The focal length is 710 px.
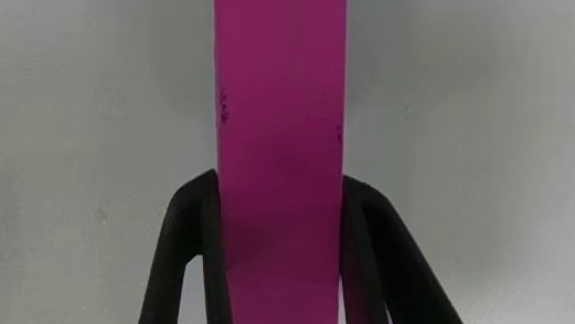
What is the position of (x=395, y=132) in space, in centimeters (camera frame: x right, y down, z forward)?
(2.0, -0.5, 13.9)

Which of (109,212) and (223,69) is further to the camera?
(109,212)

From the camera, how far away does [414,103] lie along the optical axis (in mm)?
138

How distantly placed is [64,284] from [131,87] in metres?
0.043

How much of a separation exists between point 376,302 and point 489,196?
0.056m

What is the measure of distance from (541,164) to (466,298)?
0.031 meters

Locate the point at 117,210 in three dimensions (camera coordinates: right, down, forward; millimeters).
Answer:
(-34, 10, 138)

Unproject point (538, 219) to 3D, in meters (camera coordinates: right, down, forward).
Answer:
(0.050, 0.012, 0.146)

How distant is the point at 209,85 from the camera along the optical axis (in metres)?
0.133

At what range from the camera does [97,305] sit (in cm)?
14.3

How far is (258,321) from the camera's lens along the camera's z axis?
0.386 feet

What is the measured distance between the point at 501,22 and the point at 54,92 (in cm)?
8.3

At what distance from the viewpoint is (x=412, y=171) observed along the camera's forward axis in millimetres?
141

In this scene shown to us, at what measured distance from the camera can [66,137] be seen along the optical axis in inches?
5.26

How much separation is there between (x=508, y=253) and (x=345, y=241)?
0.050 m

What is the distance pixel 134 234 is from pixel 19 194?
0.024m

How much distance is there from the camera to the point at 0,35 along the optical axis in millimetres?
128

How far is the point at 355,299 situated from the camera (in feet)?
0.337

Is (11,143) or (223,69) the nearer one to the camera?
(223,69)

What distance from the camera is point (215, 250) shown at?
0.105 meters
